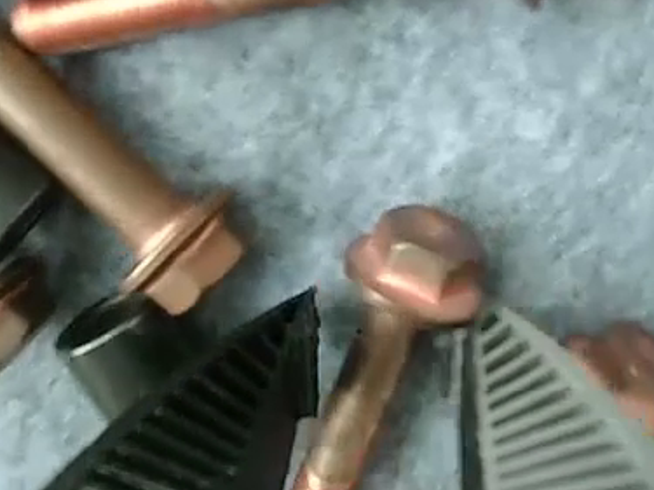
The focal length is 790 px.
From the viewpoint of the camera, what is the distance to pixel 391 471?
0.445 feet

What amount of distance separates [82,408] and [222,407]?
44 mm

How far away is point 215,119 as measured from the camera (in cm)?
11.4

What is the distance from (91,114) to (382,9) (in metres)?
0.04

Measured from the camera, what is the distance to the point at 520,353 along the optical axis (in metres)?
0.10

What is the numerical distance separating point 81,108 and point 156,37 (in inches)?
0.56

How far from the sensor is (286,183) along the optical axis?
11.6 centimetres

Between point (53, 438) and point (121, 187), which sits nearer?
point (121, 187)

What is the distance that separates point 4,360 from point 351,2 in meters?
0.07

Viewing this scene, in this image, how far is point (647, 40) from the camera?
0.335ft

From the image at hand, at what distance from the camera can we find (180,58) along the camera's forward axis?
4.35 inches

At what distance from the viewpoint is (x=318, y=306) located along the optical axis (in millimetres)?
124

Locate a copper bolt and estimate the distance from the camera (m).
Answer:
(415, 269), 0.103 m

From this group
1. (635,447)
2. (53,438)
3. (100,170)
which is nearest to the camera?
(635,447)

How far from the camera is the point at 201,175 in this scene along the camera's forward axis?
11.7cm

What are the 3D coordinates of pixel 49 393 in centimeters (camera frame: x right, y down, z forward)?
(-4.6, 2.5, 13.7)

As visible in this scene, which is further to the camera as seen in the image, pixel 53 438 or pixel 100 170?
pixel 53 438

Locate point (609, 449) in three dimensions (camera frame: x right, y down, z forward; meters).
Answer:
(0.031, 0.022, 0.088)
